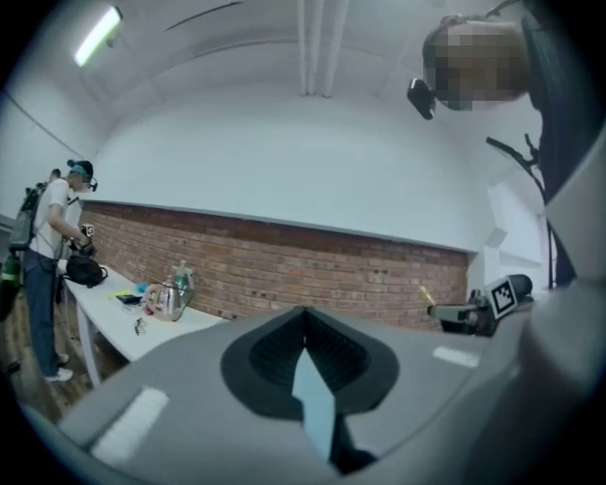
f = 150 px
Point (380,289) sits 89 cm from the camera.
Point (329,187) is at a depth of 85 cm.
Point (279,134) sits 91 cm from the camera.
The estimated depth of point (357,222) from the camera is 82 cm.
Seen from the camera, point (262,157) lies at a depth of 87 cm.
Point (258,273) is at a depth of 87 cm.
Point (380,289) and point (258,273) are 80 cm apart.
